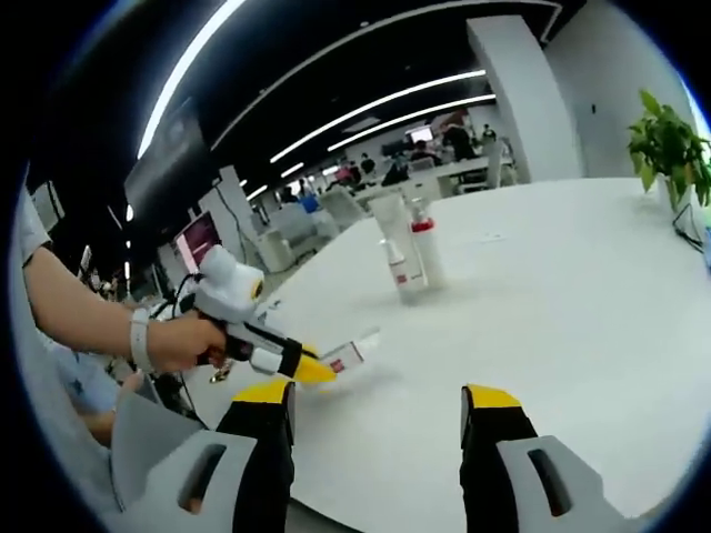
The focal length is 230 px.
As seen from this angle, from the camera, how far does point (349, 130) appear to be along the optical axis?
4839mm

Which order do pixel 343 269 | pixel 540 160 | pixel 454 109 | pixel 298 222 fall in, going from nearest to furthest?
pixel 343 269 < pixel 540 160 < pixel 298 222 < pixel 454 109

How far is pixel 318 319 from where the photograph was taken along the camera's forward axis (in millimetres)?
493

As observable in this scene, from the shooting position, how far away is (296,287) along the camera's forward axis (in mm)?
724

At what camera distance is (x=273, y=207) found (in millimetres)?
4972

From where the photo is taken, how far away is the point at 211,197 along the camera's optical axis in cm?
366.3

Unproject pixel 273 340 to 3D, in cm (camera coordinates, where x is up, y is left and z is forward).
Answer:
(-7.8, 12.2, 27.1)

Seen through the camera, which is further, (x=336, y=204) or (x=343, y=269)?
(x=336, y=204)

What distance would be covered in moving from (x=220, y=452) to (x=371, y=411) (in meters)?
0.235

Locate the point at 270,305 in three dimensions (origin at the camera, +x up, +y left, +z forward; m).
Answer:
(-0.082, 0.302, 0.661)

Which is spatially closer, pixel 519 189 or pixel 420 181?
pixel 519 189

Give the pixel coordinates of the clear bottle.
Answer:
(350,353)

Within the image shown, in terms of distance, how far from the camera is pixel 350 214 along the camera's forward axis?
206.8 cm

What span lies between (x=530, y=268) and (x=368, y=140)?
19.021 feet

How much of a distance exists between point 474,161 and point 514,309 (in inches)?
109.98

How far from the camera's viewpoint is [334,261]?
0.799m

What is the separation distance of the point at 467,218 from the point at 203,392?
0.879 metres

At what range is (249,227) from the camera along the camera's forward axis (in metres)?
3.872
